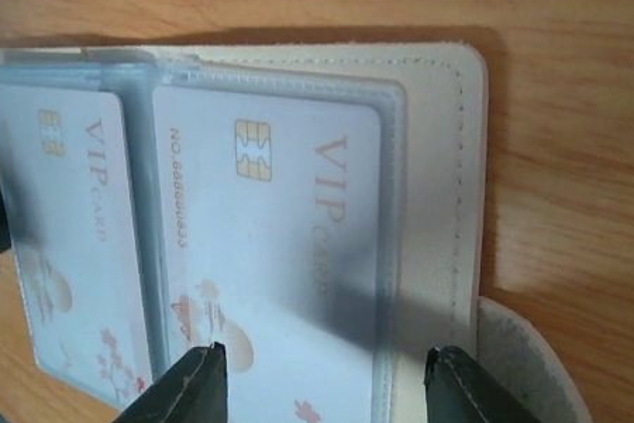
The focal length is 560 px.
Query: If a spotlight crossed the photo starting at the left edge, would it light the card holder seen at column 426, row 90 after or before lighting the centre?
Result: after
Query: Is the white card seen at column 59, row 137 closer to the image's right edge than to its left edge?
Result: no
Query: From the middle of the image, which direction, left or right, should a sideways sweep go so that it reaches the border having never met the white card seen at column 59, row 137?
Result: right
